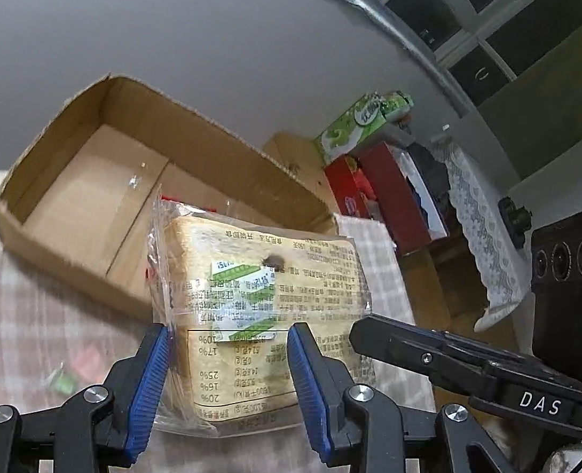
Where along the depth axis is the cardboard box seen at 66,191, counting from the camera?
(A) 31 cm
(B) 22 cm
B
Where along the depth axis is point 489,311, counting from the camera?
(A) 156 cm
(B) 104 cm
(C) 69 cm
B
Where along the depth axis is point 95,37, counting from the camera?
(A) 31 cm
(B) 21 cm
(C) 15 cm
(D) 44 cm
D
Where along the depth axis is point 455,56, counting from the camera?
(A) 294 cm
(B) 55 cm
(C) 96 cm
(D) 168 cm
D
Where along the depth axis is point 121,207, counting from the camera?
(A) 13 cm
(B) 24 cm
B
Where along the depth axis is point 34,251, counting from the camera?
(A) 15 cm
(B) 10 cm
A
